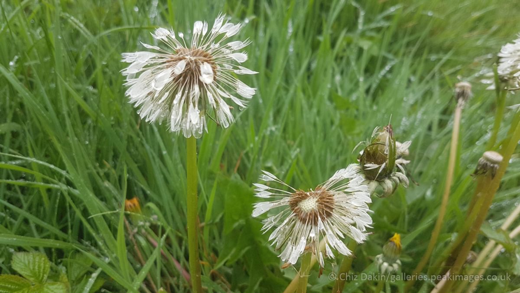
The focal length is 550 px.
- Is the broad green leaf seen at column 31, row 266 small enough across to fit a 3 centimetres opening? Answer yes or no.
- yes
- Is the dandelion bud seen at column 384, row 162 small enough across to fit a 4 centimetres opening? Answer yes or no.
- yes
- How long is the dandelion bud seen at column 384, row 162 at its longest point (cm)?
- Around 2.5 centimetres long.
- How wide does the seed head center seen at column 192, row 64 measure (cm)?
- Approximately 1.6 centimetres.
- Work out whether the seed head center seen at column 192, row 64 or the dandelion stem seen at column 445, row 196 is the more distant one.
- I think the dandelion stem.
